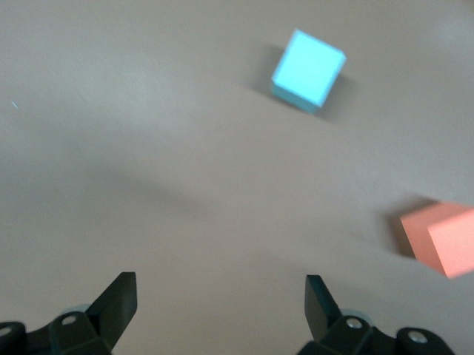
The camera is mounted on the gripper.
Input: After rotating the image 360 degrees, is the light blue cube at <309, 66> on the right or left of the pink block at <440, 229>?
Output: left
Input: If one person said the light blue cube at <309, 66> is left of the pink block at <440, 229> and another said the pink block at <440, 229> is left of the light blue cube at <309, 66>, which claim would be right, the first claim or the second claim?
Output: the first claim
